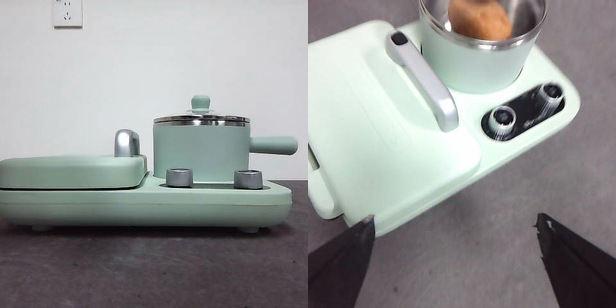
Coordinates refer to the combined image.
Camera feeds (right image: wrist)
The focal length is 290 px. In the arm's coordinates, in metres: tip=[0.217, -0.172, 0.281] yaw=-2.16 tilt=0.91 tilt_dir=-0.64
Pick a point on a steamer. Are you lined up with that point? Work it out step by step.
Steamer: at (470, 63)
Where the gripper would land, going straight down: (444, 294)
Offset right in the picture ≈ 0.025 m
Offset up in the picture ≈ 0.237 m
Picture right, in the arm's axes = (cos(yaw), sin(yaw)) = (cos(-2.16), sin(-2.16)) = (-0.556, -0.831)
Picture up, in the arm's axes = (-sin(yaw), cos(yaw)) = (0.831, -0.556)
Move = offset right × picture right + offset up × picture up = 0.025 × (-0.556, -0.831) + 0.237 × (0.831, -0.556) = (0.183, -0.153) m
Goal = tip + move = (0.217, -0.172) + (0.183, -0.153) = (0.400, -0.325) m
Distance to move = √(0.183² + (-0.153)²) = 0.239 m
Lined up (within 0.02 m)? 0.239 ≥ 0.02, so no
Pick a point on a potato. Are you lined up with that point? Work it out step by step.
Potato: at (479, 20)
Where the gripper would land, going straight down: (444, 294)
Offset right in the picture ≈ 0.034 m
Offset up in the picture ≈ 0.286 m
Picture right, in the arm's axes = (cos(yaw), sin(yaw)) = (cos(-2.16), sin(-2.16)) = (-0.556, -0.831)
Picture up, in the arm's axes = (-sin(yaw), cos(yaw)) = (0.831, -0.556)
Move = offset right × picture right + offset up × picture up = 0.034 × (-0.556, -0.831) + 0.286 × (0.831, -0.556) = (0.219, -0.187) m
Goal = tip + move = (0.217, -0.172) + (0.219, -0.187) = (0.436, -0.359) m
Distance to move = √(0.219² + (-0.187)²) = 0.288 m
Lined up (within 0.02 m)? 0.288 ≥ 0.02, so no
